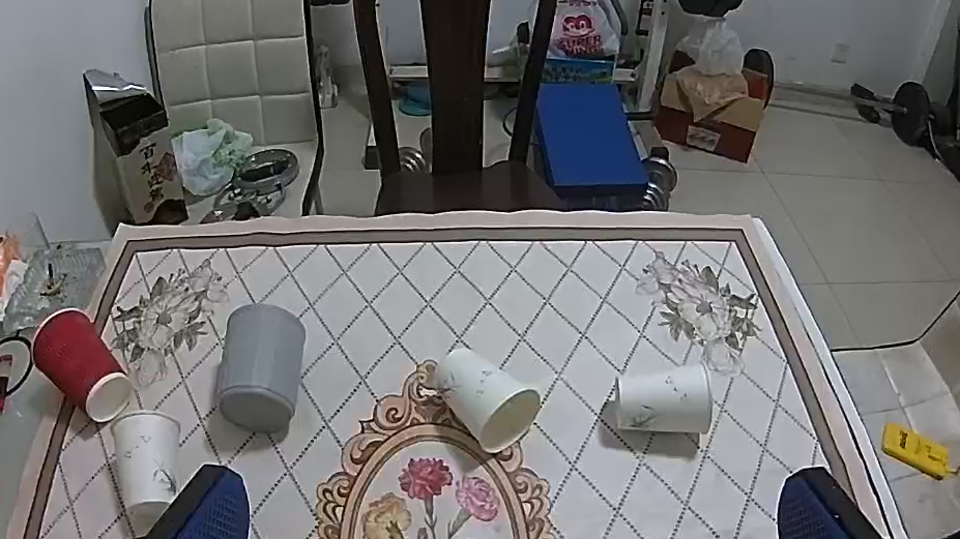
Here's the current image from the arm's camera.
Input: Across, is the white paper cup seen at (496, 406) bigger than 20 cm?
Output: no
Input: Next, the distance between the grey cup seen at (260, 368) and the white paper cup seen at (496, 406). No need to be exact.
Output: 22 cm
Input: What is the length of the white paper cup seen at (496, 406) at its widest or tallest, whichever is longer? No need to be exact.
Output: 10 cm
